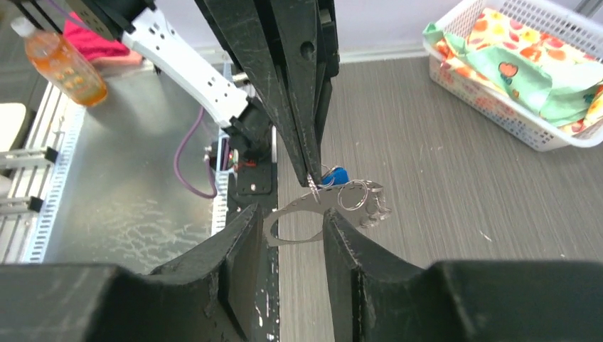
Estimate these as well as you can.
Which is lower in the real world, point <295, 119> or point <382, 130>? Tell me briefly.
It's point <382, 130>.

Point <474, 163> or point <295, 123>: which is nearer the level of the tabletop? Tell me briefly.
It's point <474, 163>.

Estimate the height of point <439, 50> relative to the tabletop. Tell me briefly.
Its height is 11.5 cm.

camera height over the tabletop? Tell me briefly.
The camera is at 56.9 cm.

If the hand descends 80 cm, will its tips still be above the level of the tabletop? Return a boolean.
False

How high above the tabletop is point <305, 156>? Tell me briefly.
It's 40.3 cm up.

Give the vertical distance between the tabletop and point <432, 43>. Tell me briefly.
Its height is 11.7 cm.

